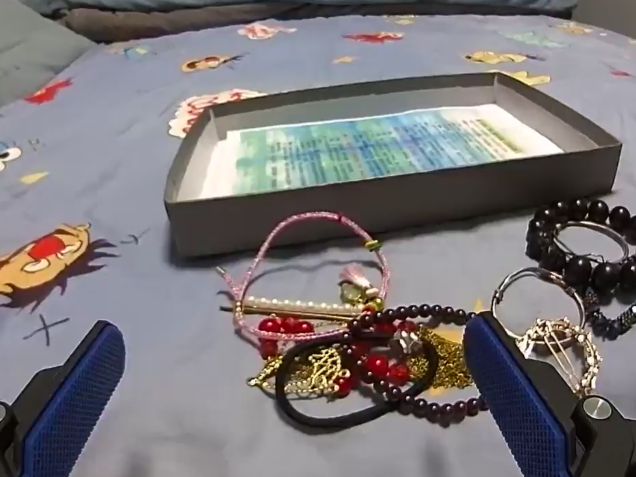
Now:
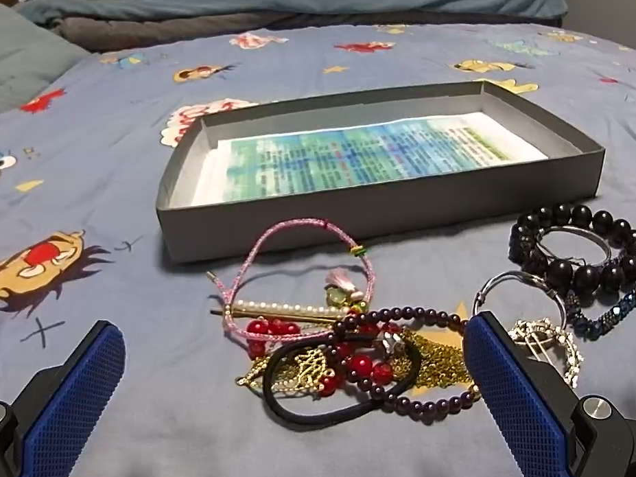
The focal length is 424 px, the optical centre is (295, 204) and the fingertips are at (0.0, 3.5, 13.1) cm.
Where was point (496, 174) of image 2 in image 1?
[511, 168]
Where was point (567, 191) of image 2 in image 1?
[583, 185]
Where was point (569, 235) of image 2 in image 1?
[586, 230]
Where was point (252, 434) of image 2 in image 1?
[264, 437]
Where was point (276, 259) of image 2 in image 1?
[287, 254]
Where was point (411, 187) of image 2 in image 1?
[426, 180]
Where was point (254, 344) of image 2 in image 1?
[266, 343]
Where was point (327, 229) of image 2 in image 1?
[341, 223]
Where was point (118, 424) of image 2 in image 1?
[122, 425]
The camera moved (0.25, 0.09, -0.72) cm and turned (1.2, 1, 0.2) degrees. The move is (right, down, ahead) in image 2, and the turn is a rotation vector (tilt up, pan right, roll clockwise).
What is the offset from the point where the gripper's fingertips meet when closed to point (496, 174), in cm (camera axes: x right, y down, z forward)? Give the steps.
In image 1: (511, 168)
Lens distortion: too large to triangulate
Estimated depth ≈ 22.5 cm
Right of the camera ≈ 11.6 cm
Down from the camera ≈ -1.7 cm
Offset = (right, down, depth) - fingertips = (11.6, -1.7, 22.5) - (0.0, 3.5, 13.1) = (11.6, -5.2, 9.4) cm
Between the fingers? no
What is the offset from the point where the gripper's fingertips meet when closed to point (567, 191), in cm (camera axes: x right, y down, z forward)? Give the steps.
In image 1: (583, 185)
Lens distortion: too large to triangulate
Estimated depth ≈ 23.7 cm
Right of the camera ≈ 17.8 cm
Down from the camera ≈ -0.9 cm
Offset = (right, down, depth) - fingertips = (17.8, -0.9, 23.7) - (0.0, 3.5, 13.1) = (17.8, -4.4, 10.6) cm
Between the fingers? no
